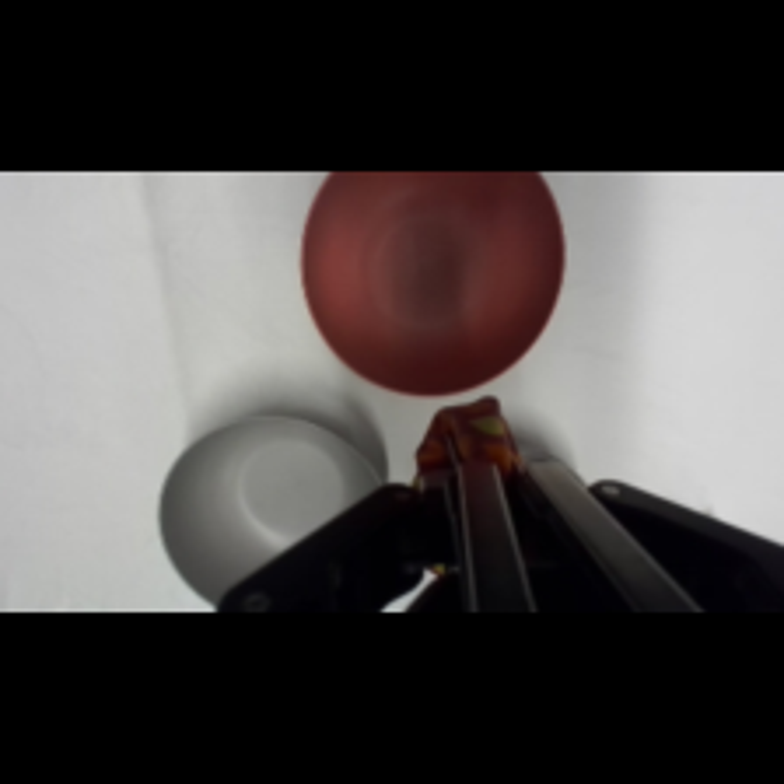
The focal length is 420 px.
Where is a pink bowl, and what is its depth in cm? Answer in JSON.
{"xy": [432, 281], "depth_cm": 34.0}
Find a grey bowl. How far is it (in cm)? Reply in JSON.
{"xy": [264, 498], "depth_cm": 37.8}
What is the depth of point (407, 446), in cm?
37.3
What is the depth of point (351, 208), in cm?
30.6
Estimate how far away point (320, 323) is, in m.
0.291
